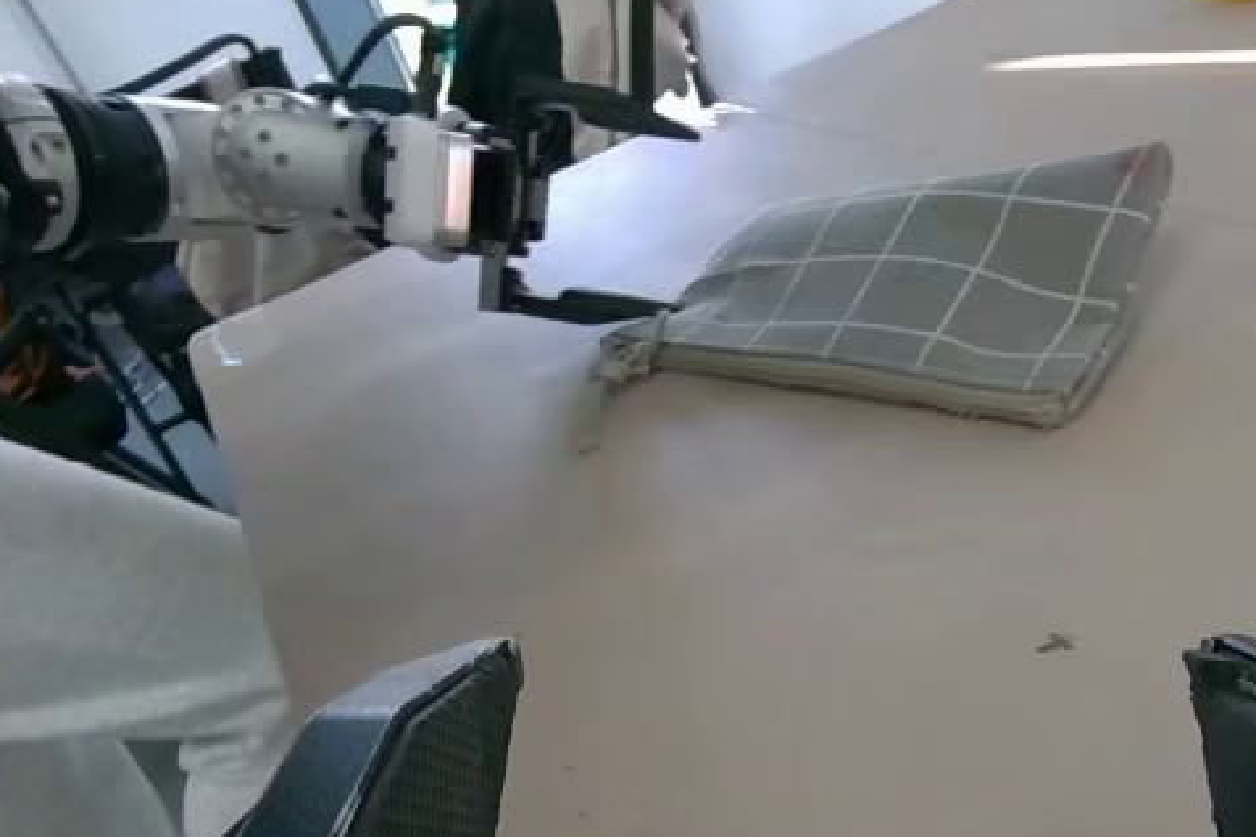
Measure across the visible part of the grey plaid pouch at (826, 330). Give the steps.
Physical size ~ 21.1 cm
Edge pixels: (611, 367), (1133, 279)
Size in pixels = sqrt((1133 - 611)**2 + (367 - 279)**2) = 529 px
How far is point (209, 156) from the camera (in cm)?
44.3
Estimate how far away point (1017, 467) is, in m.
0.321
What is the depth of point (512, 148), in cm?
43.1
